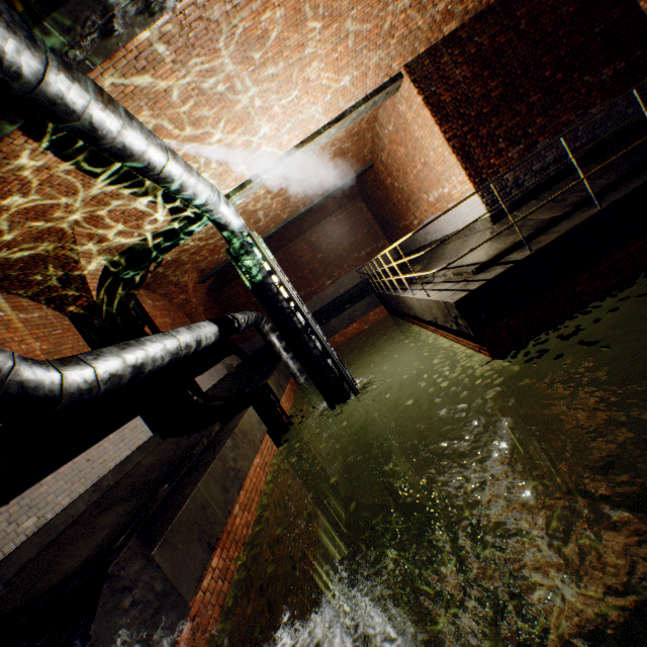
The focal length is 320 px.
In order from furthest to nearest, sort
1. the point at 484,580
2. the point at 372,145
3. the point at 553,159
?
the point at 372,145, the point at 553,159, the point at 484,580

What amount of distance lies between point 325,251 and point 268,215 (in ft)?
20.2

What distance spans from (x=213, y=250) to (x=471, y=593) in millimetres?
11589

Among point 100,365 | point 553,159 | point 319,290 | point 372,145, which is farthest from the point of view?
point 319,290

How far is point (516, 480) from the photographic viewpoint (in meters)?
7.27

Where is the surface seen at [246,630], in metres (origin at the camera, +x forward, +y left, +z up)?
(3.96, 0.95, -3.76)

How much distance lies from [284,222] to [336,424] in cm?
813

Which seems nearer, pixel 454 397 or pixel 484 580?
pixel 484 580

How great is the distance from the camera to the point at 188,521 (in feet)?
13.3

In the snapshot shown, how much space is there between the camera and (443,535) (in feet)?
25.2

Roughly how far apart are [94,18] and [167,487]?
5783mm

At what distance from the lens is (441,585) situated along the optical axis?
662 cm

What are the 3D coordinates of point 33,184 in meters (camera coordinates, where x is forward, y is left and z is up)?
(4.43, 3.97, 1.90)

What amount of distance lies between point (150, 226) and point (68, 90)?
14.5 ft

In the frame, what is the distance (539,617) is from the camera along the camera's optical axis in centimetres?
526

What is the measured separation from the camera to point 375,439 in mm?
7785

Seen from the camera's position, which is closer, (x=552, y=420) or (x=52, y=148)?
(x=52, y=148)

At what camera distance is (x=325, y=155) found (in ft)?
32.5

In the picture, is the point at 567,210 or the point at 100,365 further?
the point at 567,210

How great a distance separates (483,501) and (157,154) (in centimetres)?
951

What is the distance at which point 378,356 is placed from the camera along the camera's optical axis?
1562 centimetres

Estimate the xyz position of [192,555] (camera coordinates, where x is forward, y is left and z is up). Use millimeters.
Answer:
(3812, 1543, -2734)

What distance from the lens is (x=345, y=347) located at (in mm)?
15609
